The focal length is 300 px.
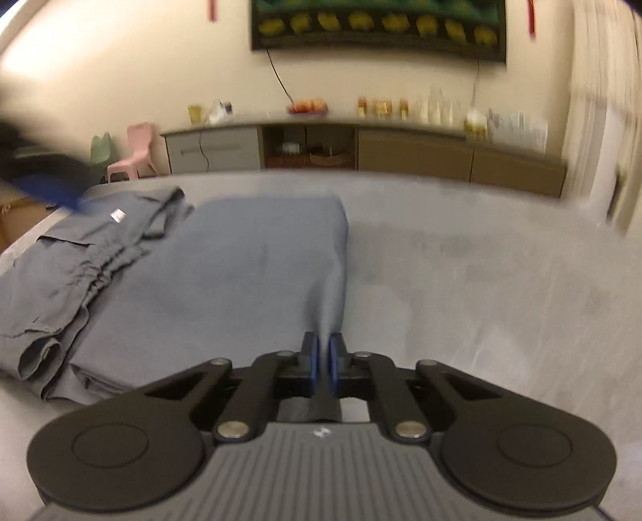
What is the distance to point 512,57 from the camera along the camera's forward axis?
118.0 centimetres

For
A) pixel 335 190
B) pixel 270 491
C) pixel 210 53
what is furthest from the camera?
pixel 210 53

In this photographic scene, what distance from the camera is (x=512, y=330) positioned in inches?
8.80

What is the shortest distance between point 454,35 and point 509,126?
2.074 feet

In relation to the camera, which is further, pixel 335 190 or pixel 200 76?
pixel 200 76

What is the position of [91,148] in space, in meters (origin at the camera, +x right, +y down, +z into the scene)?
(-2.097, -1.195, 1.951)

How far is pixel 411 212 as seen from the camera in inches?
15.98

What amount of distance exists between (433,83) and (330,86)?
0.62 metres

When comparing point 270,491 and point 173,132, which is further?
point 173,132

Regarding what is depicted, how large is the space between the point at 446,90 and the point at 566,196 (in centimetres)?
94.8

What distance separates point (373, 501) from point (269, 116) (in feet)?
6.00

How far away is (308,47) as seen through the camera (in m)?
1.38

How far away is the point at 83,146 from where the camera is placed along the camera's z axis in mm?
1981

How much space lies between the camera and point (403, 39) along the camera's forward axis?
121.2cm

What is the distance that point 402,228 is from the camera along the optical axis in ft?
1.21

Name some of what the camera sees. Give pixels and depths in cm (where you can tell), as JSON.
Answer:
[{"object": "grey garment", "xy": [225, 277]}, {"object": "long sideboard", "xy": [361, 148], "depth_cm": 137.7}, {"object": "white label", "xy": [117, 215]}, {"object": "grey table", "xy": [462, 281], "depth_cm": 28.2}]

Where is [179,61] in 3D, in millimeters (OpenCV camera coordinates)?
(-990, -1521, 1520)

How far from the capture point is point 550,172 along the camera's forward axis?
1.23 meters
